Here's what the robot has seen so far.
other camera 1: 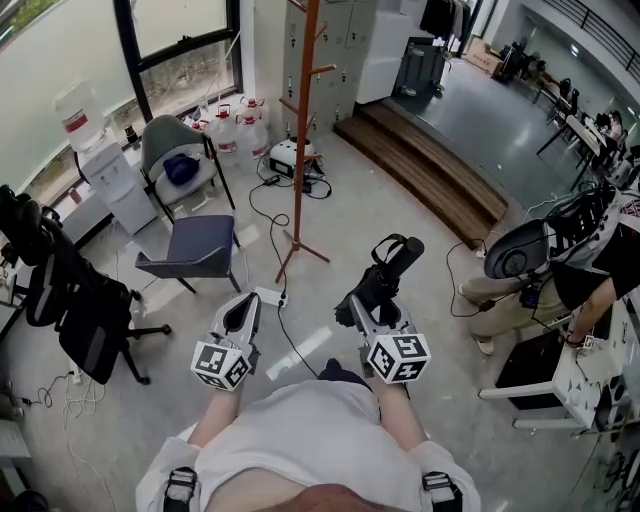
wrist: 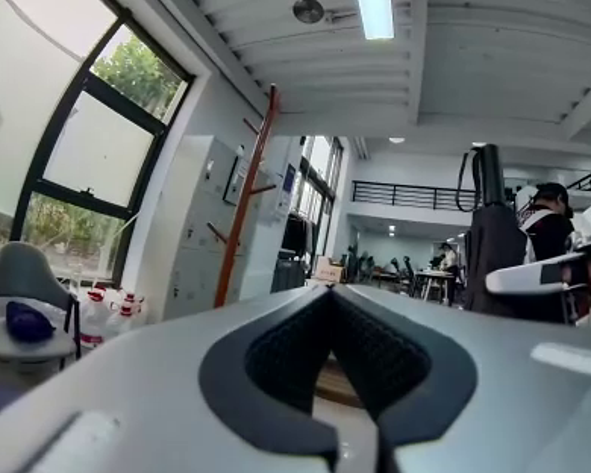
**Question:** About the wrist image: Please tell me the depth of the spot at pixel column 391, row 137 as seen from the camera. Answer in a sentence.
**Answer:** From where the picture was taken, the spot at pixel column 391, row 137 is about 2.40 meters away.

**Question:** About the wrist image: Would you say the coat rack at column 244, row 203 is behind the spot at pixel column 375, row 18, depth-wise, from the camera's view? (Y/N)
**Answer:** N

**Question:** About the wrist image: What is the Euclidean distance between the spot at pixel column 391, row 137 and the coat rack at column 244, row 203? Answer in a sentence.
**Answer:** The coat rack at column 244, row 203 lies at a distance from the spot at pixel column 391, row 137 of about 2.37 meters.

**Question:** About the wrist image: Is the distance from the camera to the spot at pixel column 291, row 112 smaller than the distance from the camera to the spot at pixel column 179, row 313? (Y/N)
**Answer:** N

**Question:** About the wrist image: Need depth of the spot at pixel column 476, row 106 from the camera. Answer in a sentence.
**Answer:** Relative to the camera, the spot at pixel column 476, row 106 sits at a depth of 1.73 meters.

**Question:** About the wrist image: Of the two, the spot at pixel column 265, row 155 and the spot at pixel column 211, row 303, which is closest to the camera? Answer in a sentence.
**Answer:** The spot at pixel column 265, row 155 and the spot at pixel column 211, row 303 differ in depth, and the closer of them is the spot at pixel column 211, row 303.

